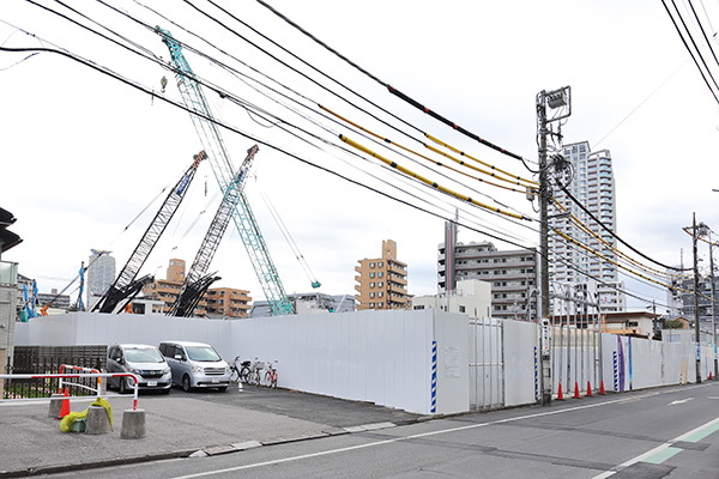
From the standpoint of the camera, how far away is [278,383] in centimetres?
2172

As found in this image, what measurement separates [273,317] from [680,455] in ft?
51.6

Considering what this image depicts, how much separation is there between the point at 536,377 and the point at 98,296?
6415cm

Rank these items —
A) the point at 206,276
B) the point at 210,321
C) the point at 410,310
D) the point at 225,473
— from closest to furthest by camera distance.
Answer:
the point at 225,473
the point at 410,310
the point at 210,321
the point at 206,276

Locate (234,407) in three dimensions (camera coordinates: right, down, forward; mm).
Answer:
(-3579, 4811, 15688)

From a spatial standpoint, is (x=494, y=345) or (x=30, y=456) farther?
(x=494, y=345)

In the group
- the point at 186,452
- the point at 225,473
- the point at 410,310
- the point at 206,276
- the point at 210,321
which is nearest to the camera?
the point at 225,473

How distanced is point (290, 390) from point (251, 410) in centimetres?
568

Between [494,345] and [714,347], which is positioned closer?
[494,345]

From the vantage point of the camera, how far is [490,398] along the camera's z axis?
58.6 feet

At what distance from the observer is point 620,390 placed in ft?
93.3

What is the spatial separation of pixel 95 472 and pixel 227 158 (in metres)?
58.9

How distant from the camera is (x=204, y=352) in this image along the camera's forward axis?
68.4 ft

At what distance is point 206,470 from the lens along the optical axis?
843 cm

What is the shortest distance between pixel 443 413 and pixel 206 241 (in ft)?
192

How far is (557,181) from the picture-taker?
2025cm

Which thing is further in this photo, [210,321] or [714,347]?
[714,347]

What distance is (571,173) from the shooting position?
20.1 metres

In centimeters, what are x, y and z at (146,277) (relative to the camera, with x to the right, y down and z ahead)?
(-2343, 416, 6047)

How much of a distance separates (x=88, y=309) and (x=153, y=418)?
57.7 metres

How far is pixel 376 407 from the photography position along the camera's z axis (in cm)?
1684

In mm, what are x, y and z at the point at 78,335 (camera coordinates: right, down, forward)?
(-11254, 3863, 21984)

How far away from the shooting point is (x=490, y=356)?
18.2 m
